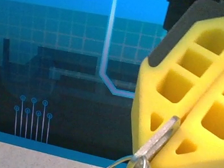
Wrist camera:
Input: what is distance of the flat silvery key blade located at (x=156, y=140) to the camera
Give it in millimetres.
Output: Its depth is about 81 millimeters.
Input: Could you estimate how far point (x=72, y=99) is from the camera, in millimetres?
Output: I'd estimate 725 millimeters.
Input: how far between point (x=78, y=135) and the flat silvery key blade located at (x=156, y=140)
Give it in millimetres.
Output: approx 696 millimeters
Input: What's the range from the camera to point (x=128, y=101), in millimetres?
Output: 706 millimeters.
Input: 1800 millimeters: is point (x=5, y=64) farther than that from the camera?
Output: No.
